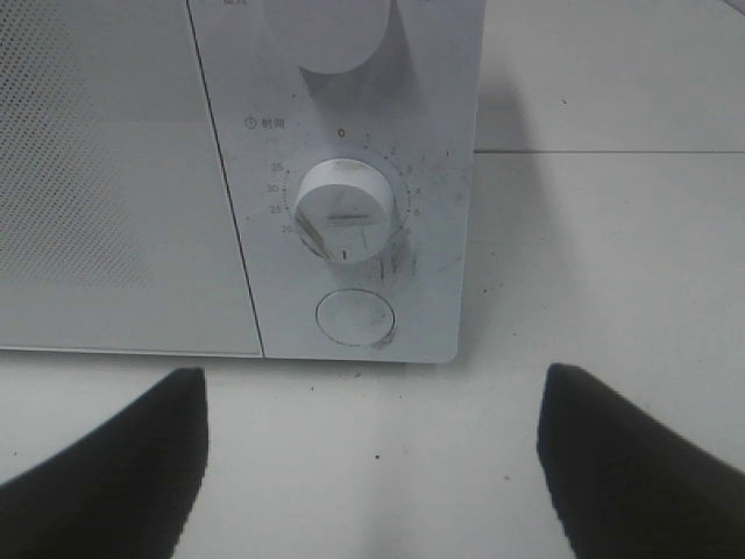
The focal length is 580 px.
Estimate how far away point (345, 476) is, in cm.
25.1
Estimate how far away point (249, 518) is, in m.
0.24
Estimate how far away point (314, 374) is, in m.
0.30
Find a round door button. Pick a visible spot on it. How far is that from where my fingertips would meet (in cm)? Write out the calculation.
Where the fingertips would meet: at (373, 407), depth ≈ 12.0 cm
Round door button: at (355, 318), depth ≈ 26.2 cm
Forward = object depth - fingertip depth = 26.2 - 12.0 = 14.2 cm
Right of the fingertips ≈ -0.8 cm
Down from the fingertips ≈ -0.3 cm
Straight-line distance = sqrt(forward^2 + right^2 + down^2) = sqrt(14.2^2 + (-0.8)^2 + (-0.3)^2) = 14.2 cm
